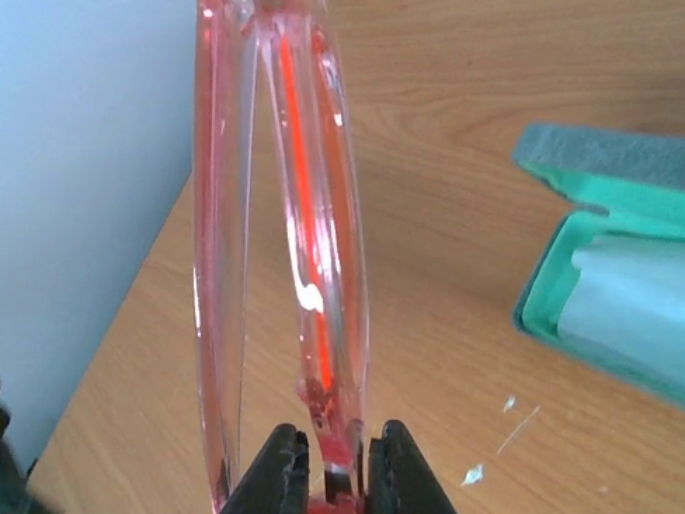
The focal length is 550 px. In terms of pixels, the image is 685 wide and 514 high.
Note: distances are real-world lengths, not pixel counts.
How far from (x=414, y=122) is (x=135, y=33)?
35.4 centimetres

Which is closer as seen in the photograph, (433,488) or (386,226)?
(433,488)

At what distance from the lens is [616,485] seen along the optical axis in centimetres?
22.3

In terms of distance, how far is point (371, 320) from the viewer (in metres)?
0.340

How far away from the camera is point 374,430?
30.9 centimetres

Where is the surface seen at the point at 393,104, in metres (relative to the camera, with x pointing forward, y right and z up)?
(0.405, 0.037, 0.112)

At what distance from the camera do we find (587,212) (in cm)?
25.8

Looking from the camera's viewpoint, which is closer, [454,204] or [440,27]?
[454,204]

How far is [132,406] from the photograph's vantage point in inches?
18.92

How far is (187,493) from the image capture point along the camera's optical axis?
38.9cm

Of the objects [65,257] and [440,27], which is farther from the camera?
[65,257]

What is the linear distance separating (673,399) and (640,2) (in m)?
0.216

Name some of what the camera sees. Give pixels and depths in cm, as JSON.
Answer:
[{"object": "sunglasses", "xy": [316, 204], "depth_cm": 8.8}, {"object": "light-blue cloth", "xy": [681, 316], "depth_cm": 22.7}, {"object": "grey-blue case", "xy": [639, 162], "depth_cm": 18.3}]

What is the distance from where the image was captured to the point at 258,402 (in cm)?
37.8

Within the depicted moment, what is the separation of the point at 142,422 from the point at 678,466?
0.395 m

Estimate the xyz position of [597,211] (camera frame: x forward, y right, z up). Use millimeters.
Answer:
(254, 117, 21)

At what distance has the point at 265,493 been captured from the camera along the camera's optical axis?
6.7 centimetres

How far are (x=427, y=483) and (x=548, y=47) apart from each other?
32.5 cm
